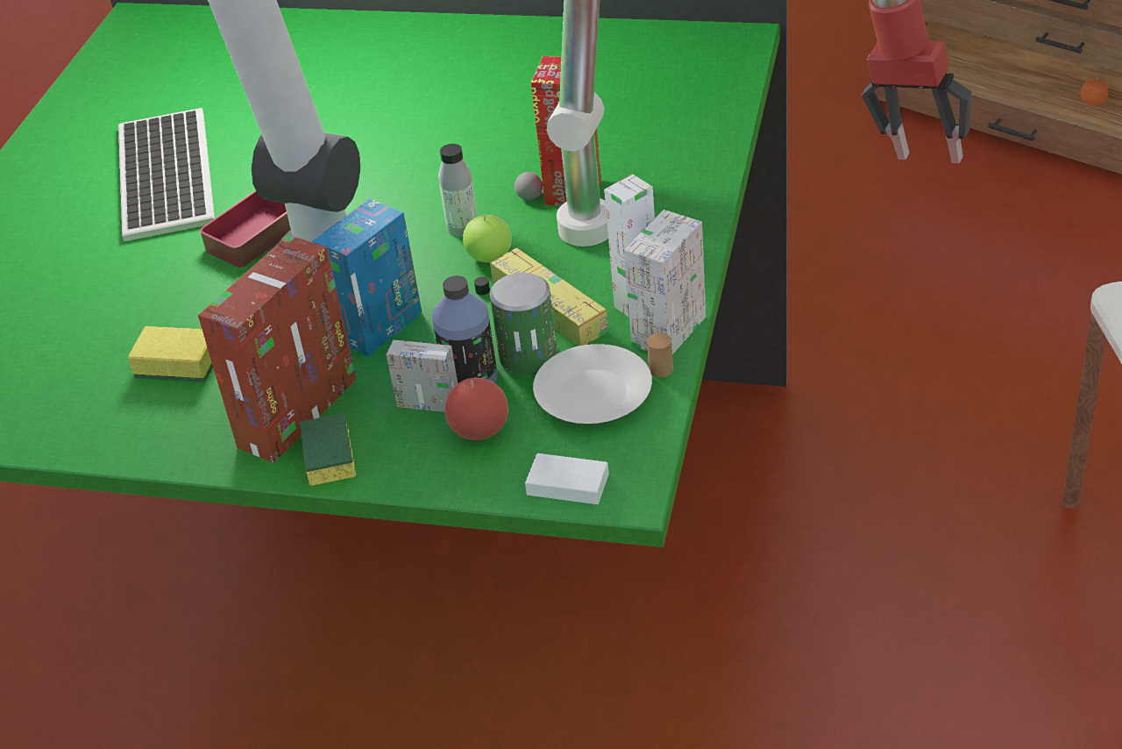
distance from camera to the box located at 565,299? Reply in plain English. The box located at 565,299 sits 2.16 m from the camera.
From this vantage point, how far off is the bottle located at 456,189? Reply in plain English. Looking through the camera, the bottle located at 456,189 is about 2.30 m away.
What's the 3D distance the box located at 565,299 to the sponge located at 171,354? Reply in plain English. The direct distance between the box located at 565,299 and the sponge located at 171,354 works out to 0.50 m.
